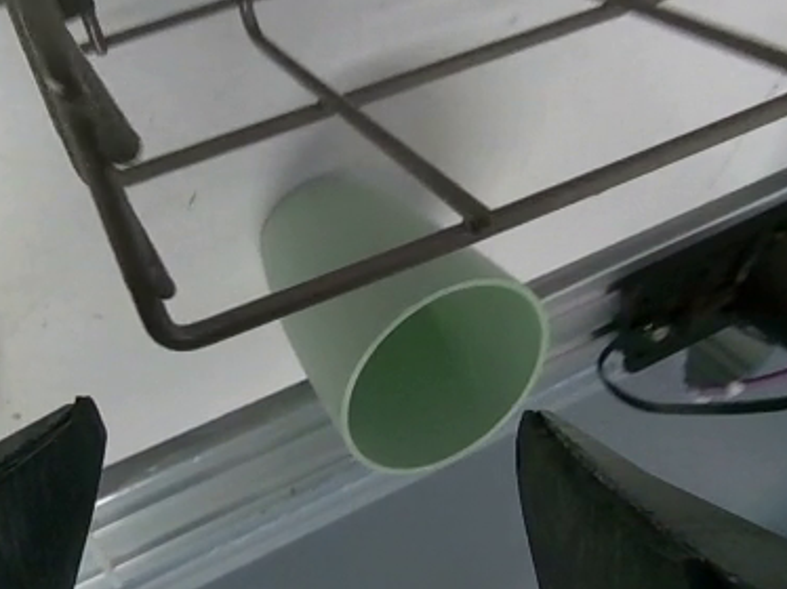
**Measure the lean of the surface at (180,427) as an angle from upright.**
90°.

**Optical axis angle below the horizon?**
46°.

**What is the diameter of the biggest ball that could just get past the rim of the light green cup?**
2.8 inches.

